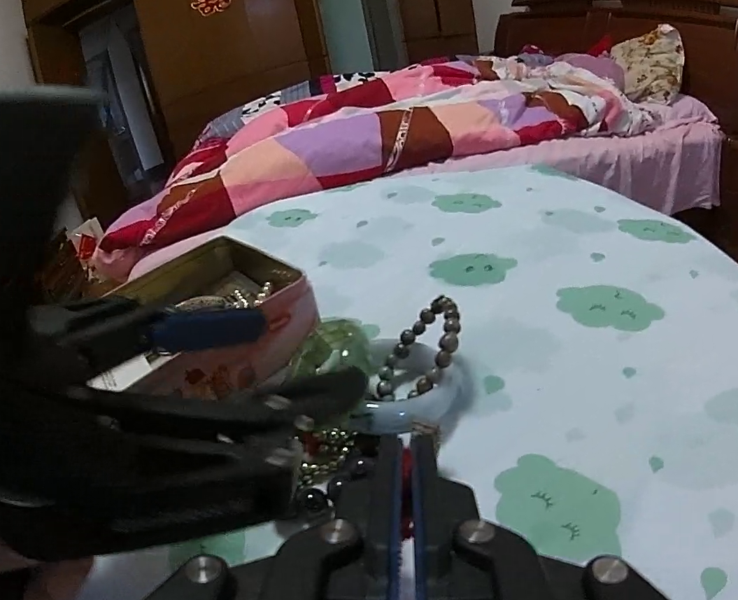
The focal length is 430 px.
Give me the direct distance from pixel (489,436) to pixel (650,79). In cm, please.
about 166.9 cm

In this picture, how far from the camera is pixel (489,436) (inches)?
about 7.4 in

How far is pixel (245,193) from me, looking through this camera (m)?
about 0.945 m

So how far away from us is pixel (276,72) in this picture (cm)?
about 293.7 cm

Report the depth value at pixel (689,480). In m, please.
about 0.131 m

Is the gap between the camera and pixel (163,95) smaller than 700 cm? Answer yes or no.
yes

